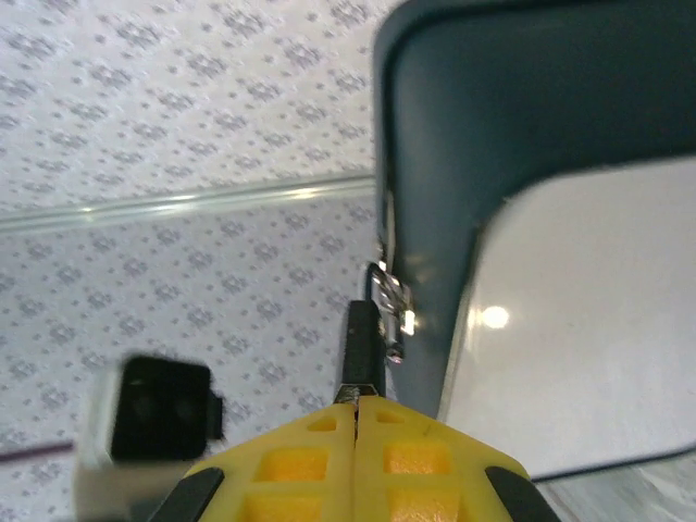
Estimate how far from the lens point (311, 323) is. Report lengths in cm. 78.0 centimeters
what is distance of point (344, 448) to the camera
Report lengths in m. 0.069 meters
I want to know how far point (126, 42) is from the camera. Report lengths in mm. 523 millimeters
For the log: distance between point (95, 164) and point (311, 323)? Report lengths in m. 0.471 meters
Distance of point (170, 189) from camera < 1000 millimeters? yes
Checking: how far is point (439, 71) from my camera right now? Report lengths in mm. 104 millimeters
